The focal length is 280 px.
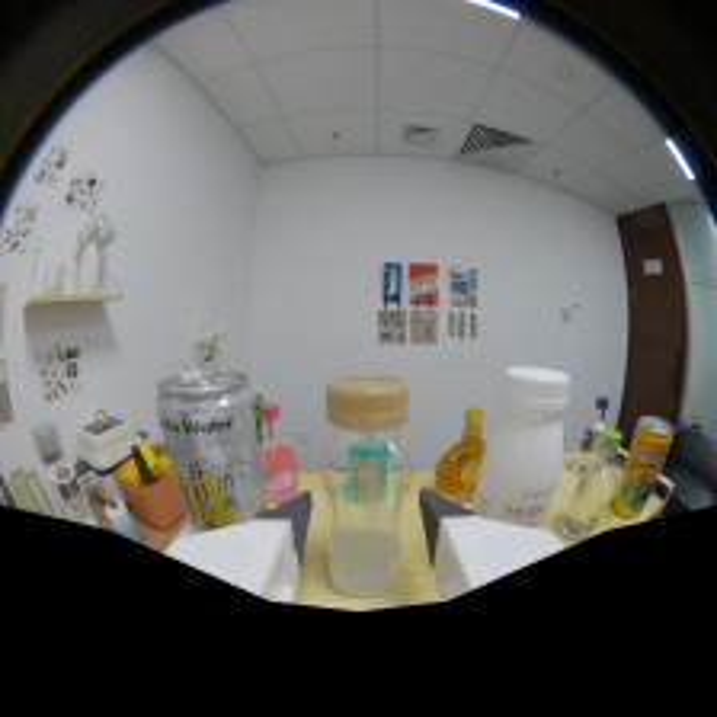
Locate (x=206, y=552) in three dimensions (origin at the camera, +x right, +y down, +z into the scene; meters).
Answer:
(-0.047, 0.059, 0.060)

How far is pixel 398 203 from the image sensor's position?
1781 mm

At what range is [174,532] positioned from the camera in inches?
18.92

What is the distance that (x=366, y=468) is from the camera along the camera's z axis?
0.097 metres

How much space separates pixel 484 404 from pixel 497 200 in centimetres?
162.2

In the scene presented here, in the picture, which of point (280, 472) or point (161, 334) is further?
point (161, 334)

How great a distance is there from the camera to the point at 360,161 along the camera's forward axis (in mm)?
1746

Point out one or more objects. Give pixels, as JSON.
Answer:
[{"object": "small wall shelf", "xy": [72, 299]}, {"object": "vent", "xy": [494, 139]}, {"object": "dark door", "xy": [654, 321]}, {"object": "white panel ceiling", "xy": [369, 65]}]

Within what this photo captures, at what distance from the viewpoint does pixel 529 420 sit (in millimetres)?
117

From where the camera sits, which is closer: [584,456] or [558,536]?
[558,536]

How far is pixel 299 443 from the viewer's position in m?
2.052

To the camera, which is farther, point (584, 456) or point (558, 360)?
point (558, 360)

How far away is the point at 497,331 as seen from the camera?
1867mm

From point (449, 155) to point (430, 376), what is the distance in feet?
5.704

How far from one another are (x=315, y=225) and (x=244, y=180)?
2.102ft

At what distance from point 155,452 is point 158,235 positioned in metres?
0.880

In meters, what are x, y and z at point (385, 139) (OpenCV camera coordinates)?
(0.191, -1.565, 1.501)

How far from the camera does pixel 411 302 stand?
1870 mm
